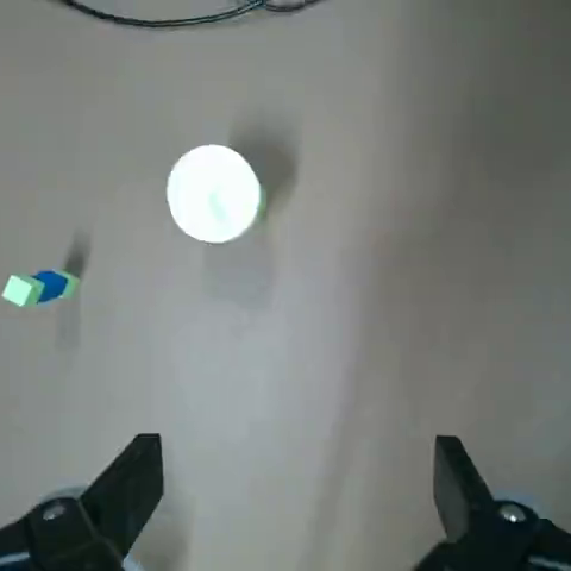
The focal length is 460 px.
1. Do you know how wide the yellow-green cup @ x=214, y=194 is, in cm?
about 7.6 cm
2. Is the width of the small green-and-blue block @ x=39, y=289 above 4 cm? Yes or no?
no
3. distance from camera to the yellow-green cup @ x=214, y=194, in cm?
about 36.6 cm
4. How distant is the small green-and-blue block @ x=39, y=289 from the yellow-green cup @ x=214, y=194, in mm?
about 192 mm
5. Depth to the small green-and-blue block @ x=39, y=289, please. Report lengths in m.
about 0.413 m
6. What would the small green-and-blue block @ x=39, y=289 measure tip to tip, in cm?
about 7.4 cm
